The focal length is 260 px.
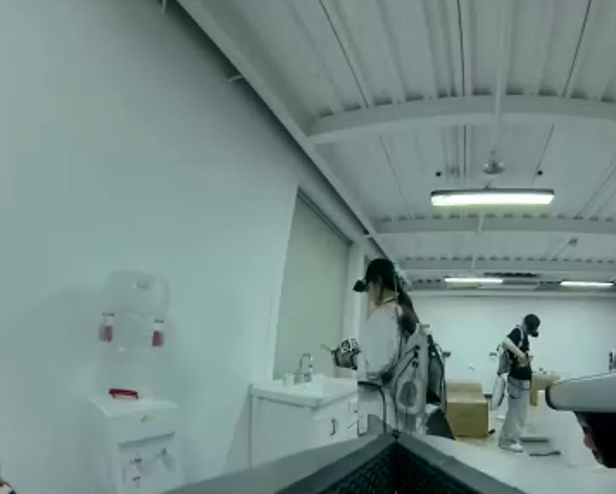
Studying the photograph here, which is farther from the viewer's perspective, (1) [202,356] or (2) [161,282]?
(1) [202,356]

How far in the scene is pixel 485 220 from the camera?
2913 millimetres

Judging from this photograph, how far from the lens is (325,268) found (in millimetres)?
3079

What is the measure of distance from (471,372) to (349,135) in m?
4.49

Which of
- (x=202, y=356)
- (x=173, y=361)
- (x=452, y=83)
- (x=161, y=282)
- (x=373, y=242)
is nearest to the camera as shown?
(x=161, y=282)

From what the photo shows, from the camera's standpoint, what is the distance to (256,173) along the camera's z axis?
195.8 cm

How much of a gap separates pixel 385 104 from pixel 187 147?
139.7 centimetres

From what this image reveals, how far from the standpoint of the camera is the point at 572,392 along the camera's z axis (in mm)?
100

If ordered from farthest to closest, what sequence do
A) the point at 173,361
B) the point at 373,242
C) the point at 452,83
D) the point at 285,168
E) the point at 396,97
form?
the point at 373,242 → the point at 285,168 → the point at 396,97 → the point at 452,83 → the point at 173,361

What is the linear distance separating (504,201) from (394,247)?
2497mm

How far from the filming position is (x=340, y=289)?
339.7 centimetres

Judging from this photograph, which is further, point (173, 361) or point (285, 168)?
point (285, 168)

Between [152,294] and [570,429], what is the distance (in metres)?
3.69

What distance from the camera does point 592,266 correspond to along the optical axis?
2.91 metres

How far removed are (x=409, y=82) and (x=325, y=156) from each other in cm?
99.7

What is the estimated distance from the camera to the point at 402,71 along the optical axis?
1.61 meters

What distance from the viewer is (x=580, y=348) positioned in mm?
2907

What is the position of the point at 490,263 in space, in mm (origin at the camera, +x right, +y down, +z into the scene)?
(3254, 165, 3944)

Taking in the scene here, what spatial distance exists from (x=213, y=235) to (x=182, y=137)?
57.1 cm

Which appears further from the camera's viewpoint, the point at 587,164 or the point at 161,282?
the point at 587,164

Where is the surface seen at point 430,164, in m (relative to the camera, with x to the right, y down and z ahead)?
(1.147, -0.859, 2.391)

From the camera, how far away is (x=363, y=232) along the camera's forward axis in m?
3.71

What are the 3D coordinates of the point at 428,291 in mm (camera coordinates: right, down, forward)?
(2402, 834, 4798)
